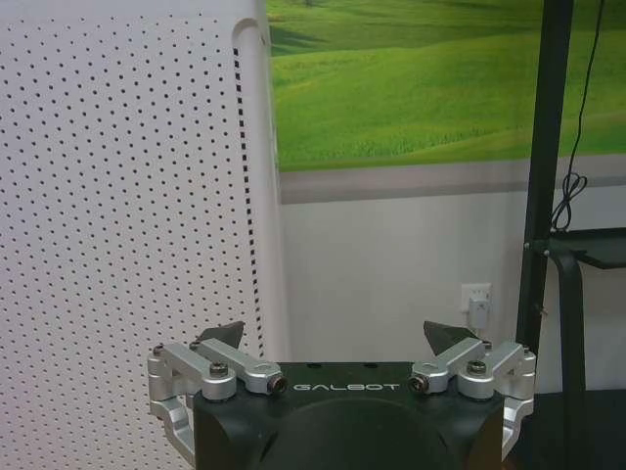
**the point at (22, 363) vs the point at (312, 222), which is further away**
The point at (312, 222)

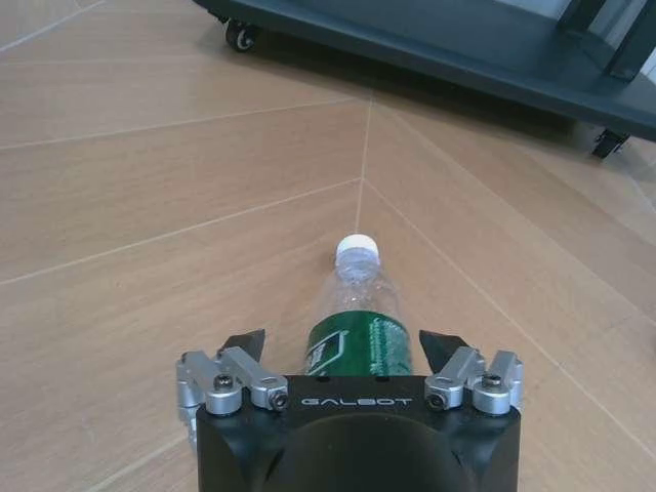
**the point at (274, 361) vs the point at (328, 166), which is further away**
The point at (328, 166)

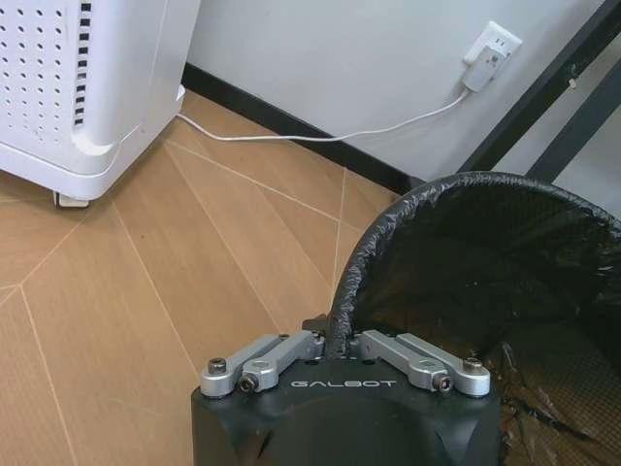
**the point at (149, 222) vs the point at (198, 24), which is further away**
The point at (198, 24)

